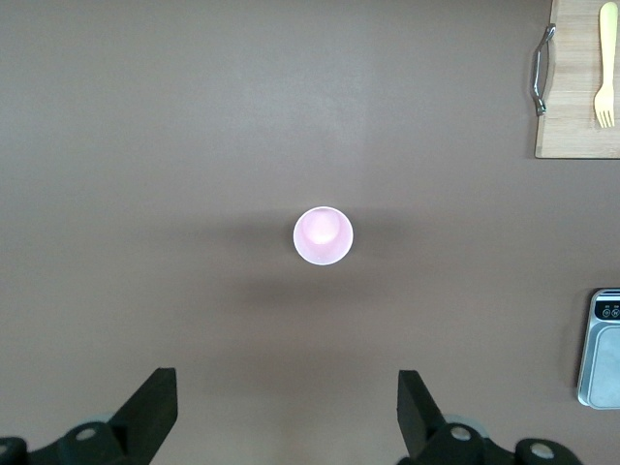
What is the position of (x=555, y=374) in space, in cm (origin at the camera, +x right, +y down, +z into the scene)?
(40.4, 23.0, 62.0)

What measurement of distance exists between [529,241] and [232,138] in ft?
1.54

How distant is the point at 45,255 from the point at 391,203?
52.0 cm

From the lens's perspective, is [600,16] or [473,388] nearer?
[600,16]

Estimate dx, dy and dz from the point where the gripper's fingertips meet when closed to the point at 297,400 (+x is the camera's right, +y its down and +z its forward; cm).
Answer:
(-1.5, 20.8, 45.2)

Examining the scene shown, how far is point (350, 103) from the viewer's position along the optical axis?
52.1cm

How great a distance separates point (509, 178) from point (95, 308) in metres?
0.65

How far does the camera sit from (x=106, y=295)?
56.9 centimetres

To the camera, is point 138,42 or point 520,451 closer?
point 520,451

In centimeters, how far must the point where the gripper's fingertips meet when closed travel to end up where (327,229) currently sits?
39.9

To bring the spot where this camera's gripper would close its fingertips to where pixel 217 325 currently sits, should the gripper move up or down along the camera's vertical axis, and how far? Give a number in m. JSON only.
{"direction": "down", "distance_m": 0.075}

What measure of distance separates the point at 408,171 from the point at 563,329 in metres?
0.37

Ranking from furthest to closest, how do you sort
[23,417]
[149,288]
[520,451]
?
[23,417] > [149,288] > [520,451]

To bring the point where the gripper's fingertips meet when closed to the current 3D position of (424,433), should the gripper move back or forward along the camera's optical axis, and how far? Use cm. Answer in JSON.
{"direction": "back", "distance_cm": 5.0}

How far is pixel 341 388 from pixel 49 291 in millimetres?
479

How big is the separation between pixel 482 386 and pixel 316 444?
0.30 m

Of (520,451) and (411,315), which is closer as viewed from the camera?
(520,451)

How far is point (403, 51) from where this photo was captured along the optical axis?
1.670 ft

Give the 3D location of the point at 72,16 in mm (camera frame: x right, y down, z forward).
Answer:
(-315, -288, 488)

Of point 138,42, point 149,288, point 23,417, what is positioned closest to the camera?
point 138,42

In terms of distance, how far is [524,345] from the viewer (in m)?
0.61

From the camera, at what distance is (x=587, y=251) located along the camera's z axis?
1.893 ft

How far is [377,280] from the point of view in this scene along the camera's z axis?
0.58m

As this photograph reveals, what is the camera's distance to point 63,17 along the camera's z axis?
0.49m

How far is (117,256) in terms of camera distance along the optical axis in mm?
557

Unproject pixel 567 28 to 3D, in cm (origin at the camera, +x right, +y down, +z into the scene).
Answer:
(34.5, -28.2, 50.5)

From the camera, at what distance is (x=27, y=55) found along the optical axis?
0.50 m
